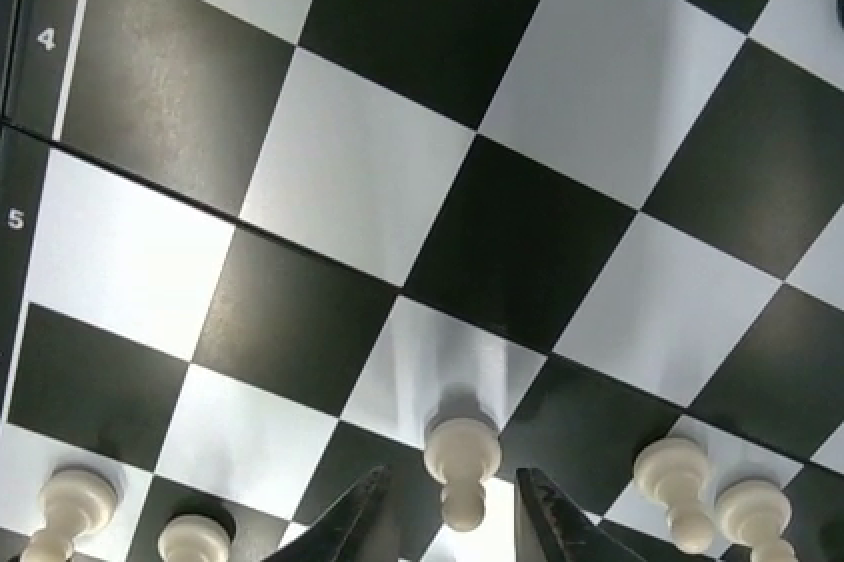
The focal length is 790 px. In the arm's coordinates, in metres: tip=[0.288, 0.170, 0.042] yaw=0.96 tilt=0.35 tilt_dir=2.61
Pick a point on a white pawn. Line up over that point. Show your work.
White pawn: pixel (463, 447)
Where the gripper would land: (450, 492)
Gap right in the image ≈ 0.003 m
Gap up in the image ≈ 0.003 m
Image right, in the arm's axes = (cos(yaw), sin(yaw)) = (cos(0.96), sin(0.96)) = (0.574, 0.819)
Image up, in the arm's axes = (-sin(yaw), cos(yaw)) = (-0.819, 0.574)
Move = gap right × image right + gap up × image up = 0.003 × (0.574, 0.819) + 0.003 × (-0.819, 0.574) = (-0.001, 0.004) m
Goal = tip + move = (0.288, 0.170) + (-0.001, 0.004) = (0.287, 0.174) m
Distance to move = √((-0.001)² + 0.004²) = 0.004 m
Already lined up (within 0.02 m)? 0.004 < 0.02, so yes
